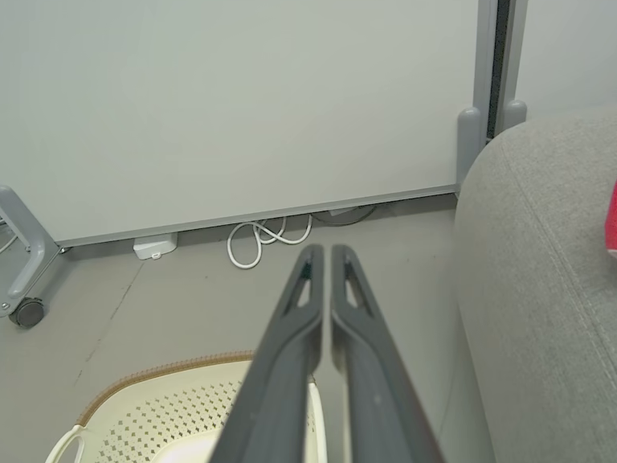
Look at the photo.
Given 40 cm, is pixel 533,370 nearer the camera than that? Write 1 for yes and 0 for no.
1
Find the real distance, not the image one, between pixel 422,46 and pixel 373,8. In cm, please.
10.0 cm
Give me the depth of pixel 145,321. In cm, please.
79.4 cm
